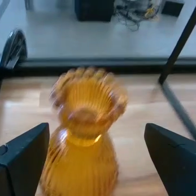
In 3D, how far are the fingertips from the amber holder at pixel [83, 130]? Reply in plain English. The straight-line distance between the gripper tips and the amber holder at pixel [83, 130] is 2.7 cm.
